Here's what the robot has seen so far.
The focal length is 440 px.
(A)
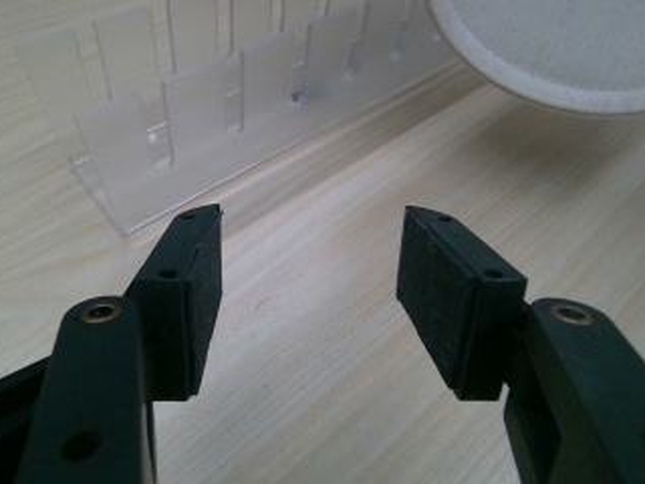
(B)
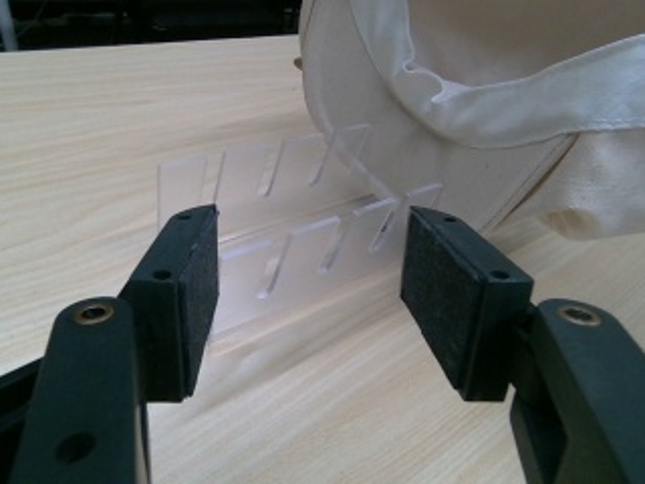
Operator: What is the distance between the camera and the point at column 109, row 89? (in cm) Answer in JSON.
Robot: {"estimate_cm": 36.7}
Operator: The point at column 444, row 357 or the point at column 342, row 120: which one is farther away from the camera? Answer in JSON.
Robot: {"estimate": "point at column 342, row 120"}
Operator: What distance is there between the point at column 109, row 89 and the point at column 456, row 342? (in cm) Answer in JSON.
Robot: {"estimate_cm": 38.3}
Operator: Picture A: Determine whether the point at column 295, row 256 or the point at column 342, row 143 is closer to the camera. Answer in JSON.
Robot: {"estimate": "point at column 295, row 256"}
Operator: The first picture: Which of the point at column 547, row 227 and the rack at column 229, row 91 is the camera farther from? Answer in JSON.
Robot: {"estimate": "point at column 547, row 227"}
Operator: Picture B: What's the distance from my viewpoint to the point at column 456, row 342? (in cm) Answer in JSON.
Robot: {"estimate_cm": 8.8}
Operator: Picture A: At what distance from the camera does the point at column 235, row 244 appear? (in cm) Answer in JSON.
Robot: {"estimate_cm": 20.3}
